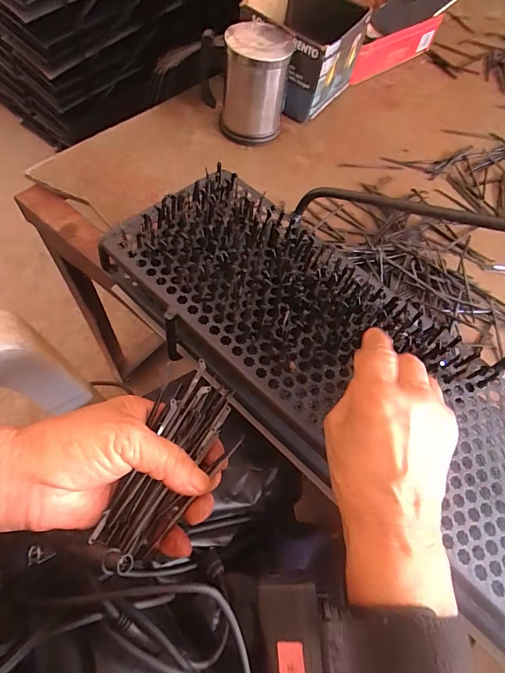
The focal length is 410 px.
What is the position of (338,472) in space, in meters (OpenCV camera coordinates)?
(0.043, 0.067, 0.206)

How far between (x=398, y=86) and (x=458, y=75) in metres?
0.15

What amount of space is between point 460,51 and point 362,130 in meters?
0.34

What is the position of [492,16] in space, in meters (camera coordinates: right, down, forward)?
(0.478, -0.638, 0.769)

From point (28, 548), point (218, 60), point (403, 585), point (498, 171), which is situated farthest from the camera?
point (498, 171)

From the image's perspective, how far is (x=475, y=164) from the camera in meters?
0.56

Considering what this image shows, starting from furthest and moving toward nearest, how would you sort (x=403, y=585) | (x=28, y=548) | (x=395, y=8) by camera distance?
(x=395, y=8)
(x=28, y=548)
(x=403, y=585)

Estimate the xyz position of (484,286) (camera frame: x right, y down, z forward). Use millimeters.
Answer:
(265, -58, 459)

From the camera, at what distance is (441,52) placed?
27.04 inches

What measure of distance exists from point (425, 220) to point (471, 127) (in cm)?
24.6

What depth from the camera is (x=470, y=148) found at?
571mm

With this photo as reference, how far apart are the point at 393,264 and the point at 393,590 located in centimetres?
33.0

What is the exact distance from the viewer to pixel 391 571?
0.616ft

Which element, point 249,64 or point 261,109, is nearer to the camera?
point 249,64

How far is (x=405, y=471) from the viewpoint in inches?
7.77

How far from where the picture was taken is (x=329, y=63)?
49.7 cm

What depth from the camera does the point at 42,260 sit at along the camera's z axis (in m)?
1.09

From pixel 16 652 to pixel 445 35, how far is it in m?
1.04

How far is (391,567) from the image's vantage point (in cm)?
18.9

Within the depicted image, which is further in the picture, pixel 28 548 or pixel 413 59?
pixel 413 59

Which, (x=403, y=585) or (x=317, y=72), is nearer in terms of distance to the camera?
(x=403, y=585)

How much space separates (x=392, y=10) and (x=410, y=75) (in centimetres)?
12.2

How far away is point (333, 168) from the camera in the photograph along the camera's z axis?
23.63 inches
